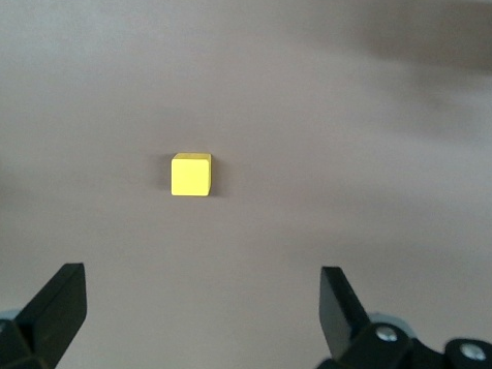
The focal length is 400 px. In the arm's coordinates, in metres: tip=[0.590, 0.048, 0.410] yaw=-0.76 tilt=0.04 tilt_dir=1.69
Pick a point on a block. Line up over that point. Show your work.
Block: pixel (190, 167)
Going straight down, the gripper lands at: (232, 146)
Offset right in the picture ≈ -0.054 m
Offset up in the picture ≈ -0.021 m
Picture right, in the arm's axes = (cos(yaw), sin(yaw)) = (cos(-0.76), sin(-0.76)) = (0.725, -0.689)
Picture up, in the arm's axes = (-sin(yaw), cos(yaw)) = (0.689, 0.725)
Move = offset right * picture right + offset up * picture up = -0.054 * (0.725, -0.689) + (-0.021) * (0.689, 0.725) = (-0.054, 0.022) m
New position = tip + move = (0.590, 0.048) + (-0.054, 0.022) = (0.536, 0.070) m
Length of the move = sqrt((-0.054)^2 + 0.022^2) = 0.058 m
Lined up already (within 0.02 m)? 0.058 >= 0.02, so no
